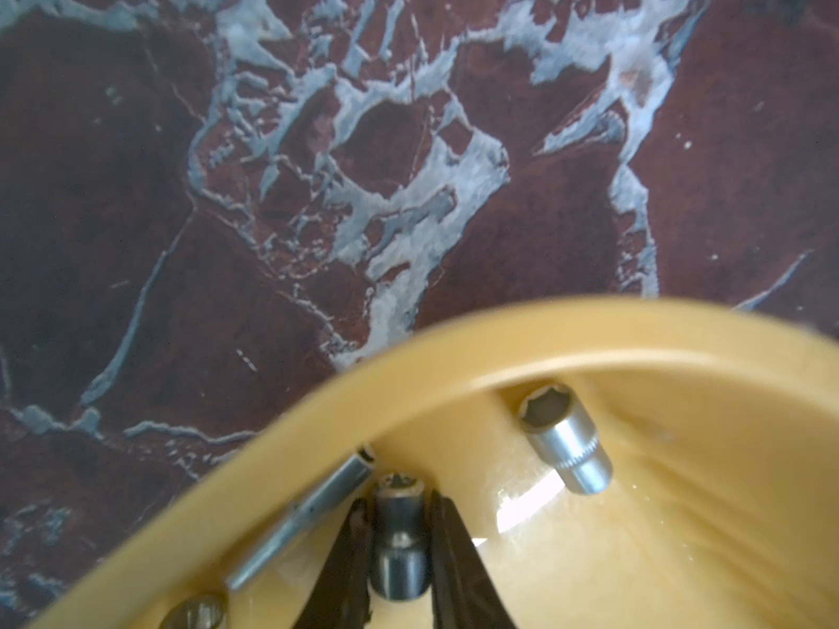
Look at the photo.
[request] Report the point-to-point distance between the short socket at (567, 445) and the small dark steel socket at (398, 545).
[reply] I get 4.5 centimeters.
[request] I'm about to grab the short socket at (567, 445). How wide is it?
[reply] Somewhere near 1.5 centimeters.
